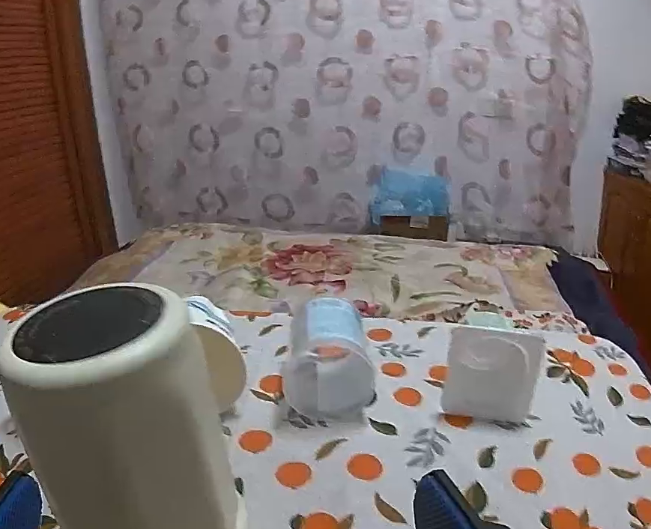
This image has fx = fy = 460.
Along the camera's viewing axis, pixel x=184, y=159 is 221.3 cm out.
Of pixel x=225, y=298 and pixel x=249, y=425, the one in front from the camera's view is pixel x=249, y=425.
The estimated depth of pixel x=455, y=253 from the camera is 140.4 cm.
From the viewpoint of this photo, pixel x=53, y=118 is 114.6 cm away.
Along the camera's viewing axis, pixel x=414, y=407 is 30.1 cm out.
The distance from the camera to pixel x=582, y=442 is 26.1 cm.
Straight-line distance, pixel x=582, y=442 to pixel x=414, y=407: 12.4 cm.
